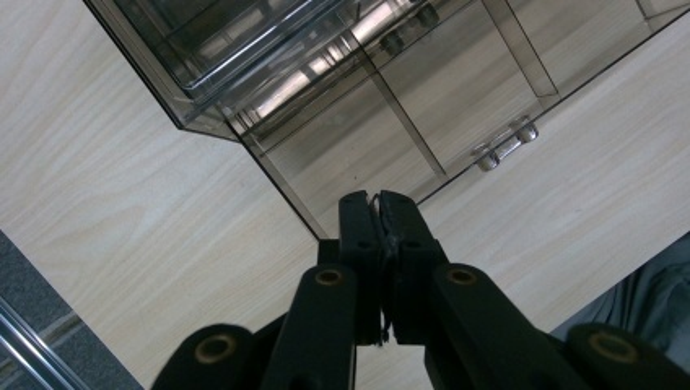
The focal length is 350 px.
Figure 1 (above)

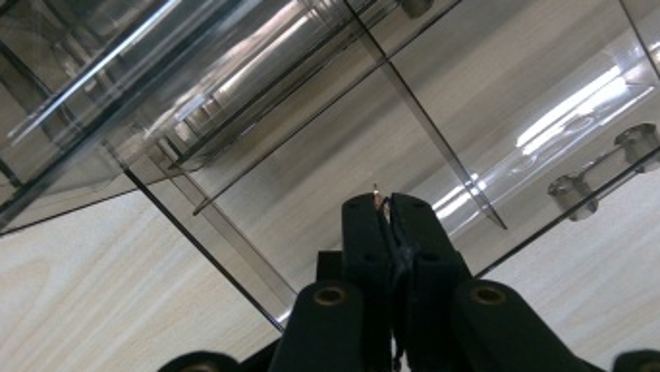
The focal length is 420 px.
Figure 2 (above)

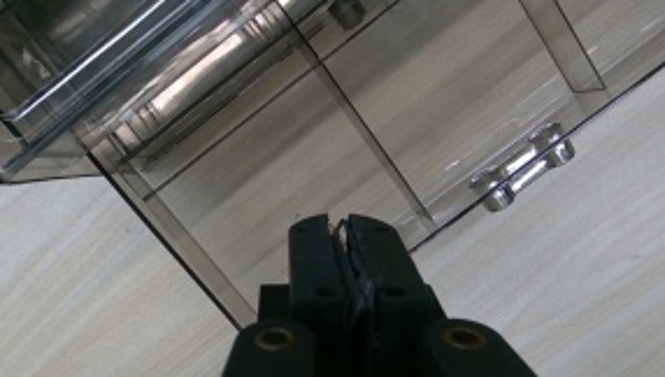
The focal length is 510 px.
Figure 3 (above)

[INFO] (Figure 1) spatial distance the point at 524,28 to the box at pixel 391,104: 10.0 cm
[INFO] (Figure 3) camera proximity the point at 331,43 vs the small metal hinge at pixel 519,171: the small metal hinge at pixel 519,171
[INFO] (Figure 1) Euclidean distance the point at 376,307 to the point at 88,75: 24.3 cm
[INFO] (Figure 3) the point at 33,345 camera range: 21.1 cm
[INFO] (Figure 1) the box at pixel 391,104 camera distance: 22.9 cm
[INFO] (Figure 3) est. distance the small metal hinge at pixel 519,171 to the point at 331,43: 9.3 cm
